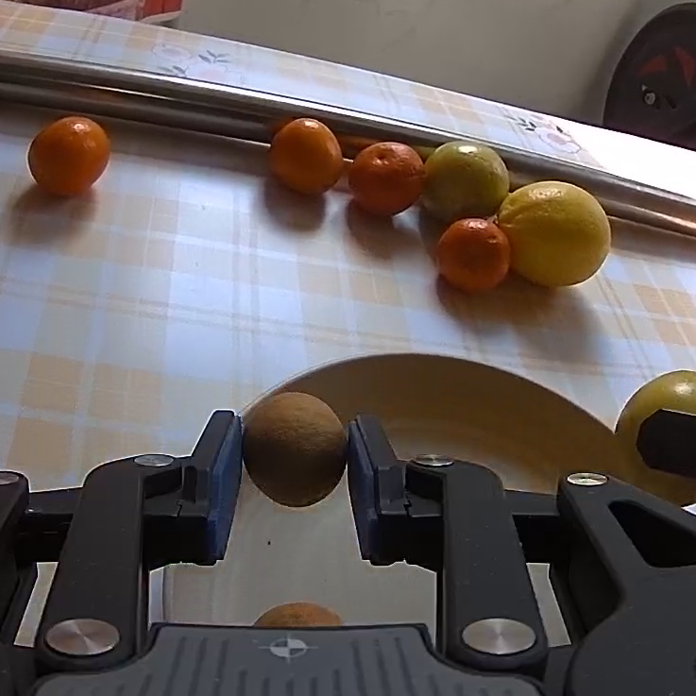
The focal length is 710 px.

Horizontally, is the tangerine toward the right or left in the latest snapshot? left
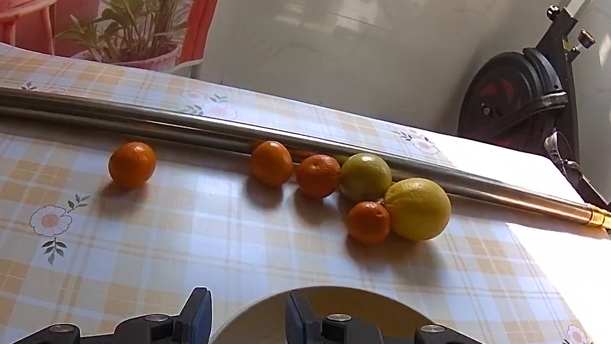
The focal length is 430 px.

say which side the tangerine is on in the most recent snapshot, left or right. left
